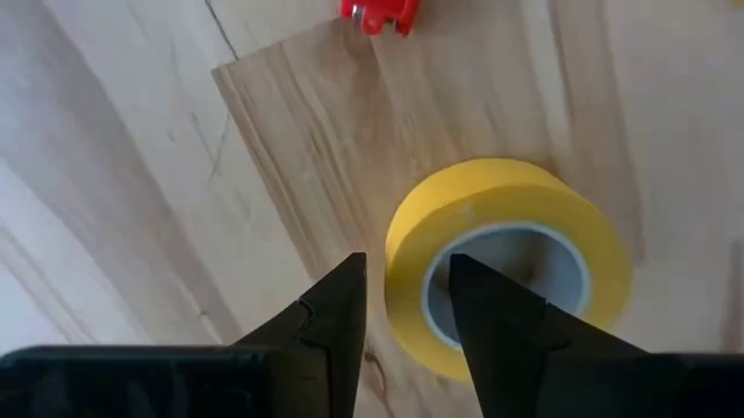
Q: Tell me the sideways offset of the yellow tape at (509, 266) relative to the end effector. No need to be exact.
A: Right by 30 millimetres
